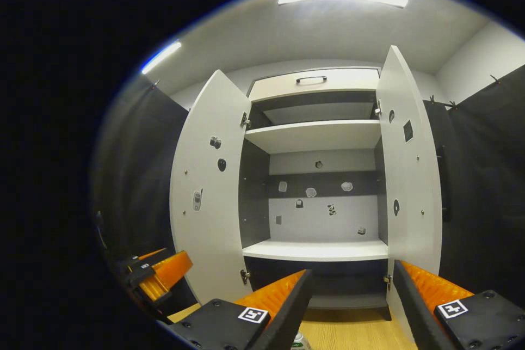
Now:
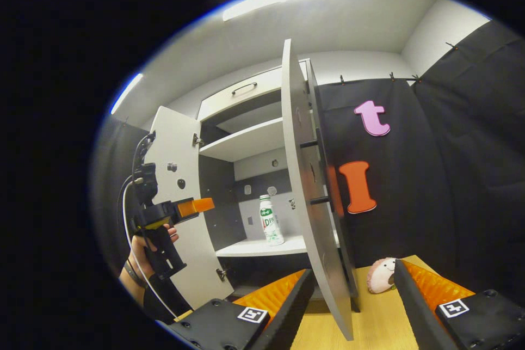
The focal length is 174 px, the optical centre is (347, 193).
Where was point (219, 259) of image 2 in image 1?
[245, 259]
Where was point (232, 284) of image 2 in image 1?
[253, 287]
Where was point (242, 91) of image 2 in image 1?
[308, 81]
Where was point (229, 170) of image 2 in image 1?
[265, 161]
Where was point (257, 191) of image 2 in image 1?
[292, 190]
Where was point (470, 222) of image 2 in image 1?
[483, 245]
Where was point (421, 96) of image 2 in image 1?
[456, 123]
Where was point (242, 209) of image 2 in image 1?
[271, 206]
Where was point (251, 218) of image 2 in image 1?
[280, 217]
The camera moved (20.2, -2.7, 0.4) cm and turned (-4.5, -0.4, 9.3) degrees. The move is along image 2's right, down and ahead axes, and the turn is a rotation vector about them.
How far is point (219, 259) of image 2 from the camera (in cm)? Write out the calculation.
In image 1: (245, 259)
Lens distortion: too large to triangulate
Estimated depth ≈ 51.7 cm
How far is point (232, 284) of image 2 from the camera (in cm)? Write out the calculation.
In image 1: (253, 287)
Lens distortion: too large to triangulate
Estimated depth ≈ 53.0 cm
